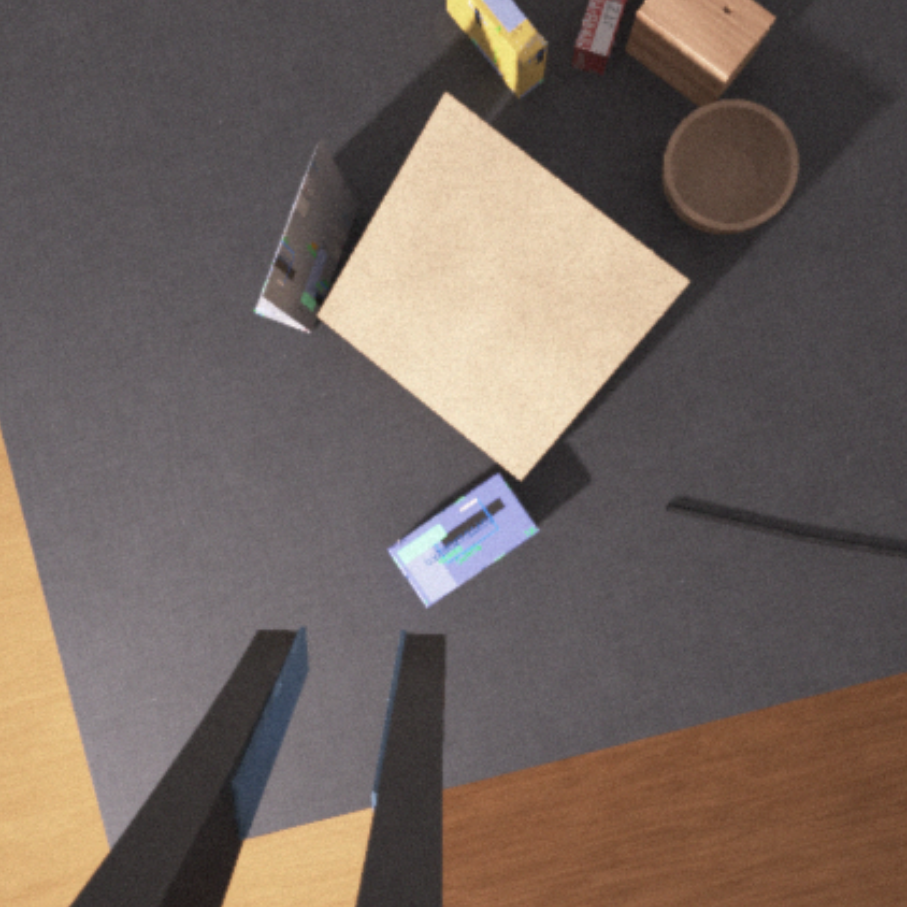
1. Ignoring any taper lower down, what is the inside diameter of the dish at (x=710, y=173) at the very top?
6.9cm
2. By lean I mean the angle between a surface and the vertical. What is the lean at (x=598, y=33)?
90 degrees
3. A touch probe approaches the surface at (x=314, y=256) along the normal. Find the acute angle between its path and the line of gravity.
90 degrees
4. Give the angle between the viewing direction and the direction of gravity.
4 degrees
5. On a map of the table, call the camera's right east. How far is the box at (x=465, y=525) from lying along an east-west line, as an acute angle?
35 degrees
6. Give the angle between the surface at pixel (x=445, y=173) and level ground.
22 degrees
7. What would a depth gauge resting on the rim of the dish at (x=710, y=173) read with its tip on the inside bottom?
2.3cm
